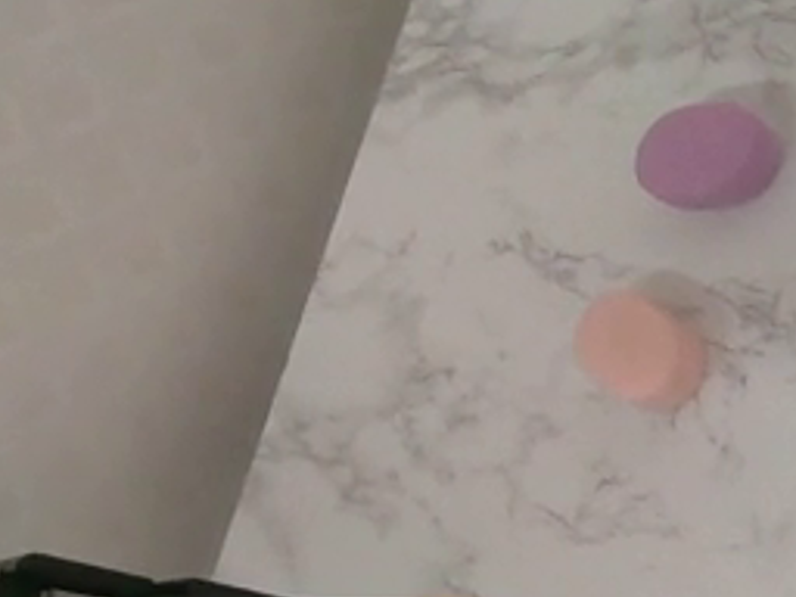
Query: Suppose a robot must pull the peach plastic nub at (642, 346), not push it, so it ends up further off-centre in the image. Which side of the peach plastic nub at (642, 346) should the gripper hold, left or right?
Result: right
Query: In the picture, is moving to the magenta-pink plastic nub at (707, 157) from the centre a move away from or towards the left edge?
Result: away from
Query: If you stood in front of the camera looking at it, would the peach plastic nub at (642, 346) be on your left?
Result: yes
